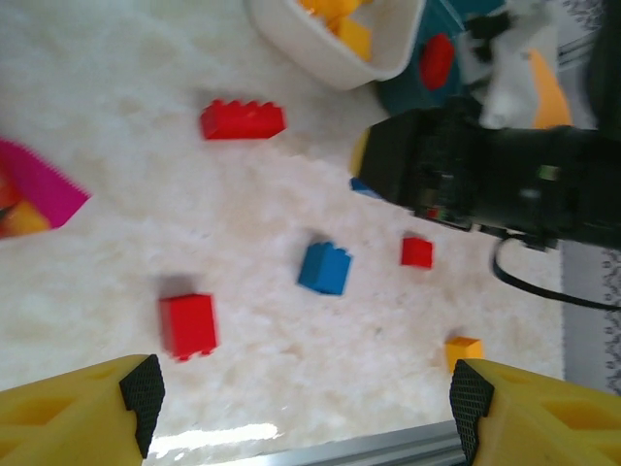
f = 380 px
<question>Say the depth of the small red brick near (415, 251).</question>
<answer>425 millimeters</answer>
<question>How far is the orange brick near (462, 348) from me, looking through this camera?</question>
<answer>447 millimeters</answer>
<question>Distance of the spot at pixel (36, 166) from the lens?</question>
<answer>209 millimeters</answer>
<question>Tell me how far it is between the small red brick near (415, 251) and the orange brick near (462, 348).</question>
<answer>132 millimeters</answer>
<question>How far does the spot at pixel (352, 277) sit from the spot at pixel (60, 355)?</question>
<answer>257 millimeters</answer>
<question>Work out how far the spot at pixel (239, 27) is from the camera's viewpoint.</question>
<answer>337 millimeters</answer>
<question>Estimate how far from the lens the spot at pixel (60, 355) is.</question>
<answer>243 millimeters</answer>
